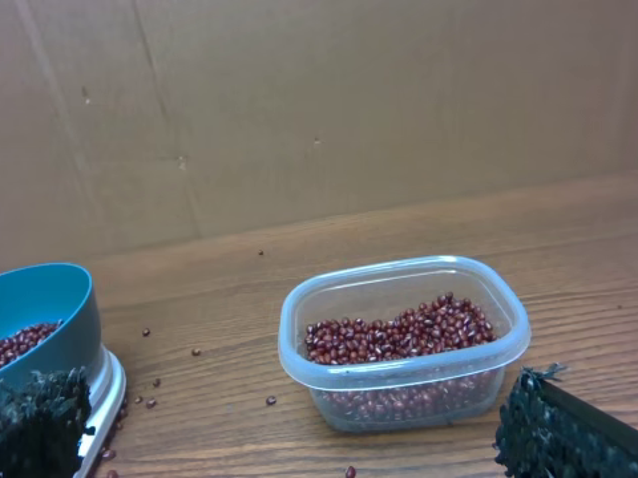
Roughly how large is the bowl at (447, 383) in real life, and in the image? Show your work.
Physical span ≈ 15.1 cm
Opposite edges: (281, 359), (529, 329)
Span in the image = sqrt((529 - 281)^2 + (359 - 329)^2) = 250 px
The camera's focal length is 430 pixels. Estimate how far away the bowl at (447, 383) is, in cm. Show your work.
Depth = focal length * physical span / span in the image = 430 * 15.1 / 250 = 26.0 cm
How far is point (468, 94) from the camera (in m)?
0.564
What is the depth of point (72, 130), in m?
0.582
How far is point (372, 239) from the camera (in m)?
0.549
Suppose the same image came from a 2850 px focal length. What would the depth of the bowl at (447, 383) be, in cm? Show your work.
Depth = focal length * physical span / span in the image = 2850 * 15.1 / 250 = 172.1 cm
